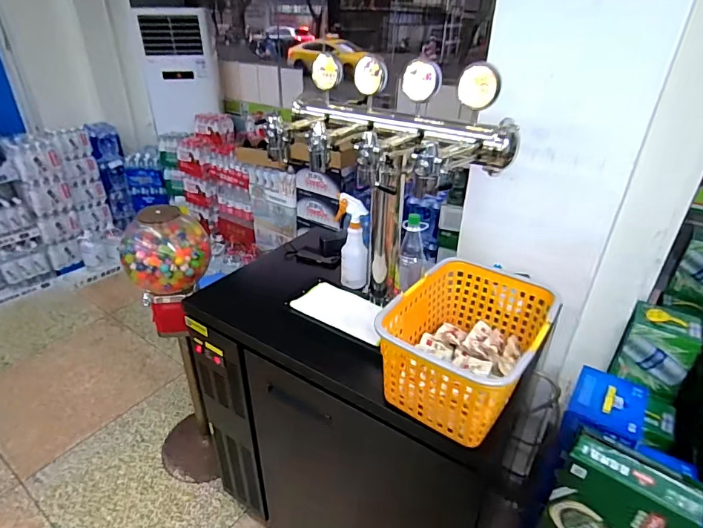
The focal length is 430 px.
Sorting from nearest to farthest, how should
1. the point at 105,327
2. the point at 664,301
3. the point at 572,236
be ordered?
the point at 572,236, the point at 664,301, the point at 105,327

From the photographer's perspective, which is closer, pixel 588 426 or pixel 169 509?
pixel 588 426

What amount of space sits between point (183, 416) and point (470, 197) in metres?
1.649

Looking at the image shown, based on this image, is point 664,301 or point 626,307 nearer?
point 626,307

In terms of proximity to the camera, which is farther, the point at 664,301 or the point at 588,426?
the point at 664,301

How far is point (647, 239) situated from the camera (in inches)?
54.25

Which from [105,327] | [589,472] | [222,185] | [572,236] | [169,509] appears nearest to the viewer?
[589,472]

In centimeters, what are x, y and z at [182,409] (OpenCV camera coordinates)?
(-81.4, 70.3, 206.4)

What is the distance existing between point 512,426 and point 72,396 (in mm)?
2007

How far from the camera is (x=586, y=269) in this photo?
1200 mm

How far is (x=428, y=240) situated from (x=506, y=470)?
1.021m

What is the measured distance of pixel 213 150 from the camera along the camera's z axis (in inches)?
106.17

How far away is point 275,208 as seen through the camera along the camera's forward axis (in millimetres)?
2601

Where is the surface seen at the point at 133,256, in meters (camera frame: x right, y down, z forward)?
(-0.681, -0.024, 1.335)

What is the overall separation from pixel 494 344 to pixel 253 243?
2094 mm

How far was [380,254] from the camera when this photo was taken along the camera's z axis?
1.200 m

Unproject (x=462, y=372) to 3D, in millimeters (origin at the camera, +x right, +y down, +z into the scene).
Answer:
(195, 191, 751)

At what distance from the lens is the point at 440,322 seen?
108.1 cm

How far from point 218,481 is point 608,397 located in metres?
1.481

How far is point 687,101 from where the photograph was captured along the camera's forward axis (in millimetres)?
1183

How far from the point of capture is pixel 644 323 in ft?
4.875

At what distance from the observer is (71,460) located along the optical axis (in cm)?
180.9

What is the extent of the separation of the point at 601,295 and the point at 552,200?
21.43 inches
